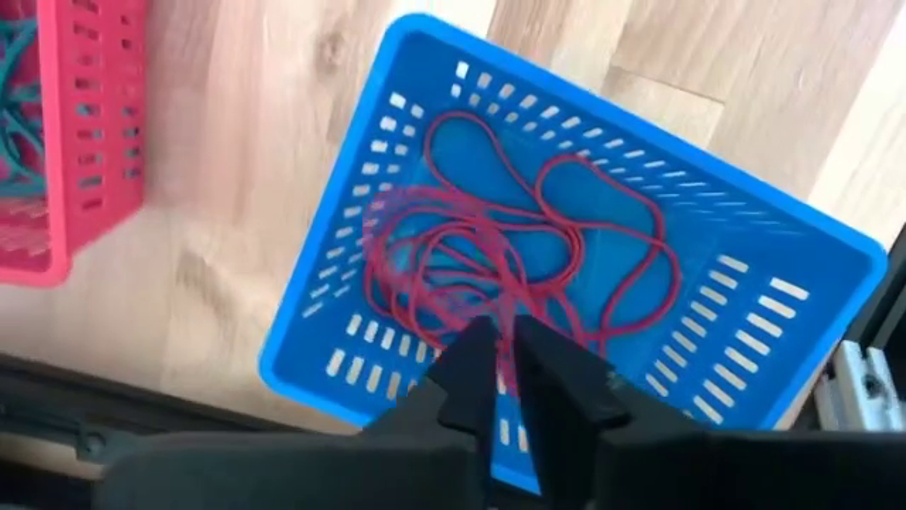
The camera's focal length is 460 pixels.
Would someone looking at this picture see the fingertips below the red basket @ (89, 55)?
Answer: Yes.
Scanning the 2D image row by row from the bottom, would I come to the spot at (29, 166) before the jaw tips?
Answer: No.
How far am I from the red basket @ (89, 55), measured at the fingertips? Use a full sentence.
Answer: The red basket @ (89, 55) is located 0.143 meters from the end effector's fingertips.
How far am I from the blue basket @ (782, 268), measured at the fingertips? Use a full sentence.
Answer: The blue basket @ (782, 268) is located 0.106 meters from the end effector's fingertips.
